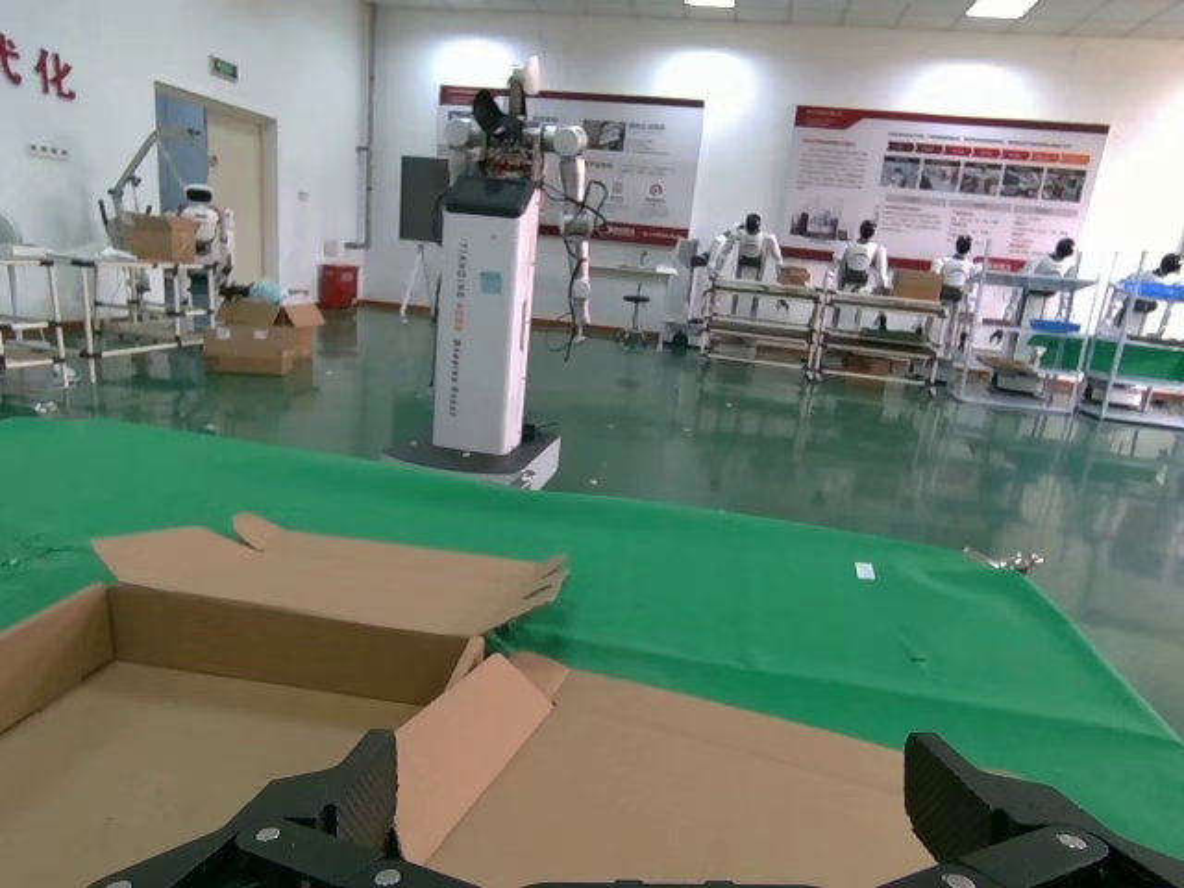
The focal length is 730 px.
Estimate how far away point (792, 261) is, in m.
6.345
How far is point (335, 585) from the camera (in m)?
0.537
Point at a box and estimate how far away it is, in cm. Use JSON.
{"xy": [256, 337], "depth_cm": 468.1}
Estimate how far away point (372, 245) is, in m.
7.076
